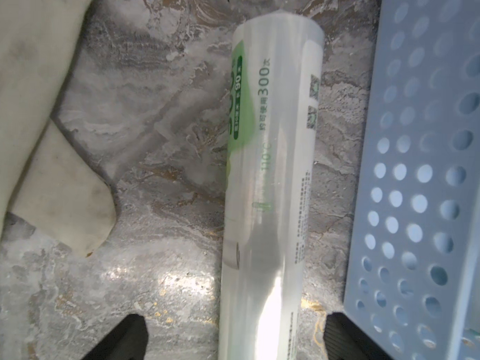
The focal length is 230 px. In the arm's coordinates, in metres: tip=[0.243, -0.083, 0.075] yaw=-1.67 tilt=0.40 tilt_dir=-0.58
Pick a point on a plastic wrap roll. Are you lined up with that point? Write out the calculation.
Plastic wrap roll: pixel (277, 42)
Spot straight below the gripper: (225, 289)
Error right in the image ≈ 0.023 m
Error up in the image ≈ 0.114 m
Image right, in the arm's axes = (cos(yaw), sin(yaw)) = (cos(-1.67), sin(-1.67)) = (-0.099, -0.995)
Image up, in the arm's axes = (-sin(yaw), cos(yaw)) = (0.995, -0.099)
Move = error right × image right + error up × image up = 0.023 × (-0.099, -0.995) + 0.114 × (0.995, -0.099) = (0.111, -0.034) m
Target = tip + move = (0.243, -0.083) + (0.111, -0.034) = (0.354, -0.117) m
Distance to move = √(0.111² + (-0.034)²) = 0.116 m
Lined up (within 0.02 m)? 0.116 ≥ 0.02, so no
